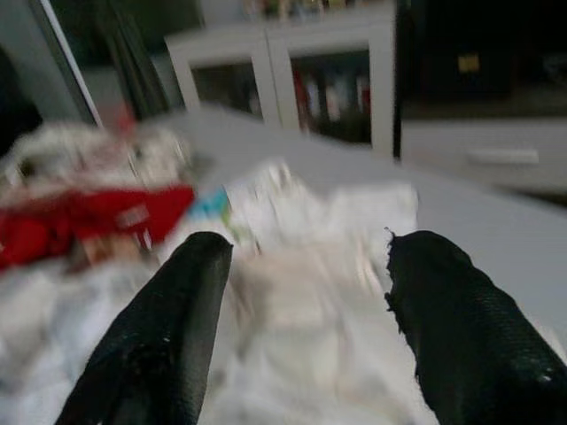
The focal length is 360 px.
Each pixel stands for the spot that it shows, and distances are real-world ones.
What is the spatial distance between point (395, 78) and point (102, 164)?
33.84 inches

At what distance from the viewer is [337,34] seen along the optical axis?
3.339ft

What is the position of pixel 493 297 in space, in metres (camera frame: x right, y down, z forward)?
(0.039, 0.016, 0.067)

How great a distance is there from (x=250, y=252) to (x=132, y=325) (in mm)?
366

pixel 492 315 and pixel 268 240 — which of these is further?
pixel 268 240

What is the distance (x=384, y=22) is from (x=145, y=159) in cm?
74.8

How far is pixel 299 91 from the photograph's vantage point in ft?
3.913

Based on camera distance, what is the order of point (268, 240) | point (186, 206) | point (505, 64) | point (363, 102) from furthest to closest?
point (363, 102) → point (505, 64) → point (186, 206) → point (268, 240)

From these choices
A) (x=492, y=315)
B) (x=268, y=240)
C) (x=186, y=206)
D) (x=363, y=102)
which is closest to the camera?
(x=492, y=315)

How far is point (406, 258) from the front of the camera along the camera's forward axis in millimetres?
93

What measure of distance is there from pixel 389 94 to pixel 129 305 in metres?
1.131

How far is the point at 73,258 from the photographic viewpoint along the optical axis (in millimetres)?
468

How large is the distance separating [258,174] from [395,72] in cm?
73.8

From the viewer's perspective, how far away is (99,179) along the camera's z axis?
22.13 inches

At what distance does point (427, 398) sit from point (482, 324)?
0.077 ft

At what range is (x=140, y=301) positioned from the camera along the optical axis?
0.069 meters

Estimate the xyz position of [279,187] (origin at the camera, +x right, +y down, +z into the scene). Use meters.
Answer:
(-0.009, -0.033, 0.510)

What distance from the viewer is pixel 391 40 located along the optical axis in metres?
0.988

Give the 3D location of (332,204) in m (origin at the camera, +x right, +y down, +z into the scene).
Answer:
(0.064, -0.008, 0.487)

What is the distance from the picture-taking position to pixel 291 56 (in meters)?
1.099

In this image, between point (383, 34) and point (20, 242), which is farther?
point (383, 34)

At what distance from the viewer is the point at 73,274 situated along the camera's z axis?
449 mm

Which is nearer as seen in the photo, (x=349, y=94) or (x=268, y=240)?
(x=268, y=240)
